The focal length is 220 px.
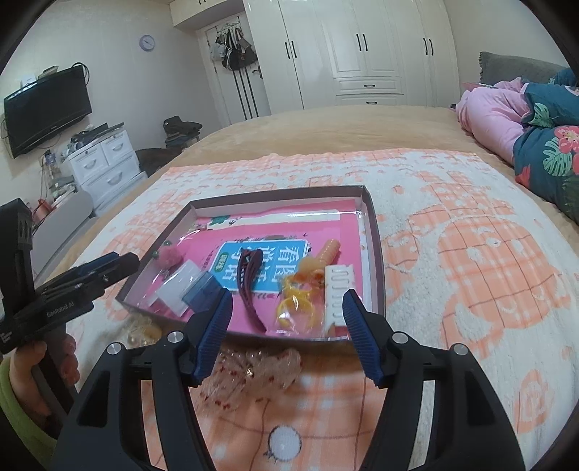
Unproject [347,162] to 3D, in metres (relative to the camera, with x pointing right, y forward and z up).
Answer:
(0.133, 0.458, 0.167)

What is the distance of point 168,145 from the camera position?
6.442 feet

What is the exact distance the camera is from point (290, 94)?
2189mm

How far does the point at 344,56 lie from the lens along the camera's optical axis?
1.767 metres

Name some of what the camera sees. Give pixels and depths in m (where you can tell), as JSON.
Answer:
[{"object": "dark red hair clip", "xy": [250, 275], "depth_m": 0.238}, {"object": "yellow ring bag", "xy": [295, 304]}, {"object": "shallow brown box tray", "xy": [373, 225], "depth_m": 0.241}, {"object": "orange spiral hair tie", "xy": [328, 252]}, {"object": "white comb", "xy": [335, 294], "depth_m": 0.172}, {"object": "pinkish transparent bag", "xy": [253, 370]}]

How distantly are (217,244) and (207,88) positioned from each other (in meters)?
3.388

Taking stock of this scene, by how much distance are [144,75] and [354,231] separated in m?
2.657

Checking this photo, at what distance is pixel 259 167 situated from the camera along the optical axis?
52.8 cm

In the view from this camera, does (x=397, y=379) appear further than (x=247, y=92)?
No

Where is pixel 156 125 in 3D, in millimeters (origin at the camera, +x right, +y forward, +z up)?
(-1408, 1855, 1207)

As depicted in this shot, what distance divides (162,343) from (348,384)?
5.59 inches

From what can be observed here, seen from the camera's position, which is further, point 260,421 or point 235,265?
point 235,265

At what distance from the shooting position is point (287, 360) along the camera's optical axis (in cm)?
12.8

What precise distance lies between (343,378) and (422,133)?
82.5cm

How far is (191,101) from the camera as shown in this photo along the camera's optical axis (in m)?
2.352

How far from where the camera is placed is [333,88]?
205.4 centimetres

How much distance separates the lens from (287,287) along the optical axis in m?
0.210

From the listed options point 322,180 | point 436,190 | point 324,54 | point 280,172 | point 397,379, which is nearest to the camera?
point 397,379
